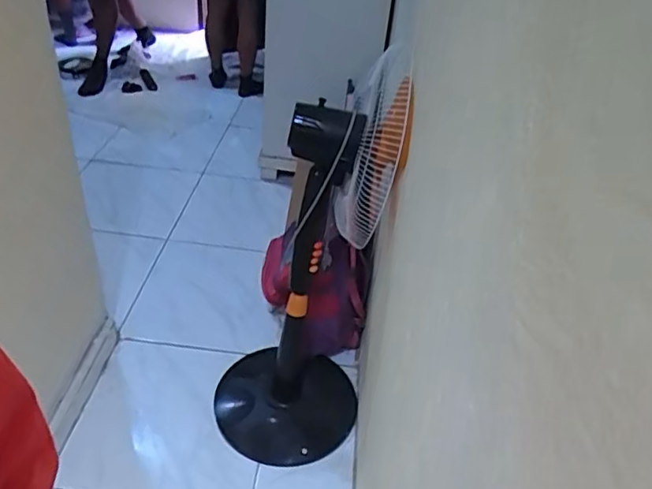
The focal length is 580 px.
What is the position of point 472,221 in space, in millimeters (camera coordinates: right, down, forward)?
(266, -42, 1055)

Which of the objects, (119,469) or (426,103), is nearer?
(426,103)

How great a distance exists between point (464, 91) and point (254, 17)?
2.018 metres

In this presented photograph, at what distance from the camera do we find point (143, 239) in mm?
2198

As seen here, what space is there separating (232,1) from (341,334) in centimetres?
157.2

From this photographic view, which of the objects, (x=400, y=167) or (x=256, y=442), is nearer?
(x=400, y=167)

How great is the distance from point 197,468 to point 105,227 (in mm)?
1197

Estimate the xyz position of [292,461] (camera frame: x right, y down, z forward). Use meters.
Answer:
(-0.084, 0.539, 1.451)

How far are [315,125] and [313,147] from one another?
45mm

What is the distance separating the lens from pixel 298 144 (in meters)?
1.164

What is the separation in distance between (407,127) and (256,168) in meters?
1.684

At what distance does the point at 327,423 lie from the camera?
152.9 centimetres

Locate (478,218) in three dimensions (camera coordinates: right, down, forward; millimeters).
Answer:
(273, -47, 1039)

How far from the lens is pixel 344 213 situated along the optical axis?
1.228 m

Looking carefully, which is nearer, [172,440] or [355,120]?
[355,120]

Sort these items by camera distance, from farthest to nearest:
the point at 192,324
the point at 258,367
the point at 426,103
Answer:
the point at 192,324 → the point at 258,367 → the point at 426,103

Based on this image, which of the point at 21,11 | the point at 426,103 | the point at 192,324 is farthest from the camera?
the point at 192,324

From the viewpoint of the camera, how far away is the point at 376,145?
111.7 cm

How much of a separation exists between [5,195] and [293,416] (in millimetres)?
947

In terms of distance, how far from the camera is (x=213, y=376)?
1.686 m

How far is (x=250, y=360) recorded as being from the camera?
5.440 ft

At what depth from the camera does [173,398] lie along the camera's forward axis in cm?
163.5

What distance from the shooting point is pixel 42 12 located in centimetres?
123.7
